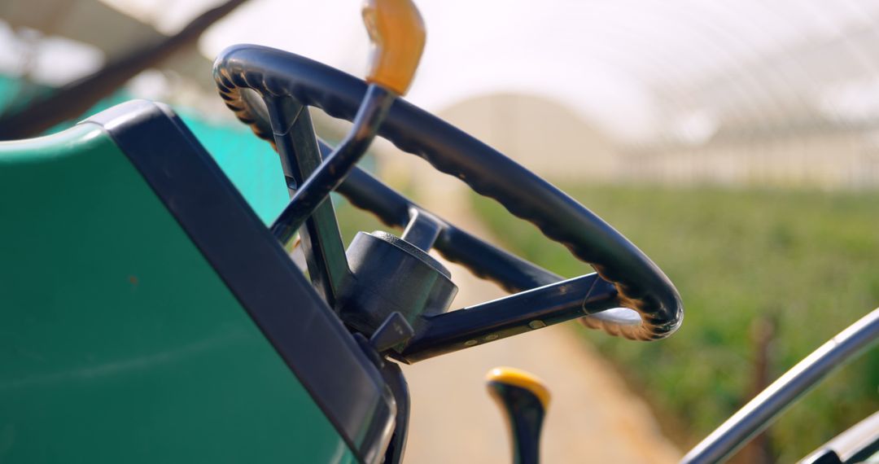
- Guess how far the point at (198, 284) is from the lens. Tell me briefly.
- 82.8 cm.
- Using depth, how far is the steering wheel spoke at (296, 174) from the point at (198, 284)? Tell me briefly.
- About 17.7 cm, straight-line.
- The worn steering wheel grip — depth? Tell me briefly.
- It's roughly 86.5 cm from the lens.
